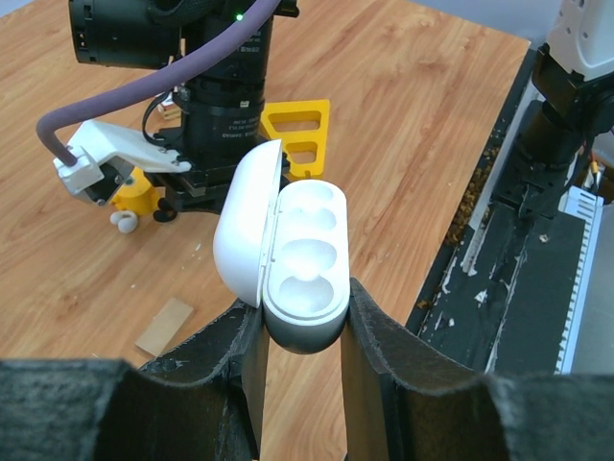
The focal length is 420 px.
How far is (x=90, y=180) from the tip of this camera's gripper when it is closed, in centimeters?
17.2

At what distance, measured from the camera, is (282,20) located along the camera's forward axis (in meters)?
0.650

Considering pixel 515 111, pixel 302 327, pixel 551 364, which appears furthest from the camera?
pixel 515 111

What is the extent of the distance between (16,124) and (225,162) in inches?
14.08

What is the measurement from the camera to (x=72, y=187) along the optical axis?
0.254 meters

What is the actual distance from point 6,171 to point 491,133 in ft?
1.891

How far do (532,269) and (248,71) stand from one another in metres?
0.335

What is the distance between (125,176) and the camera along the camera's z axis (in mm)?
275

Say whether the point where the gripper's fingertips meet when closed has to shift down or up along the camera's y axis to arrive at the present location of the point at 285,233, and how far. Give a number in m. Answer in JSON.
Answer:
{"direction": "up", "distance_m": 0.018}

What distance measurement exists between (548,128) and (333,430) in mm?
391

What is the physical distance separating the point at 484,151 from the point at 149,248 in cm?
40.7

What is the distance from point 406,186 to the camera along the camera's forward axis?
18.59 inches

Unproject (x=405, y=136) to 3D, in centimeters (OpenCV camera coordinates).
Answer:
(12.3, -11.7, 51.9)

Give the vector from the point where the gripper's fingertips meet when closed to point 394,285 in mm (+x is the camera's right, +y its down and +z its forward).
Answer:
(85, 35, 252)

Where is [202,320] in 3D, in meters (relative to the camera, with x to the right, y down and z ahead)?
(-0.093, 0.080, 0.371)

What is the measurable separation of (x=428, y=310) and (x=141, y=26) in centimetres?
32.3

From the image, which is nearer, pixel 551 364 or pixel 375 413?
pixel 375 413

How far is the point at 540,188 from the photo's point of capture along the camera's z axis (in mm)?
471

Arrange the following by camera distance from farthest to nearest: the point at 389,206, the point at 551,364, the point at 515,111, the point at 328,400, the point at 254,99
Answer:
the point at 515,111 → the point at 389,206 → the point at 551,364 → the point at 328,400 → the point at 254,99

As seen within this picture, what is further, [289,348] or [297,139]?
[297,139]

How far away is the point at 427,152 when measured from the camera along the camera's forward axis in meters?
0.507

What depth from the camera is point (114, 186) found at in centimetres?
26.9

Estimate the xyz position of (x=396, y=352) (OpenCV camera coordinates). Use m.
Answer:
(0.018, 0.024, 0.082)

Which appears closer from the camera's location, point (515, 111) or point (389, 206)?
point (389, 206)

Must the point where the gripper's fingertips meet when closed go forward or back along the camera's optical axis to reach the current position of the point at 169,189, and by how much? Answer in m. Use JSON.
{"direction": "forward", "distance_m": 0.143}

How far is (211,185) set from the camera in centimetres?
29.4

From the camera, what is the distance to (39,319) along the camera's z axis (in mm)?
363
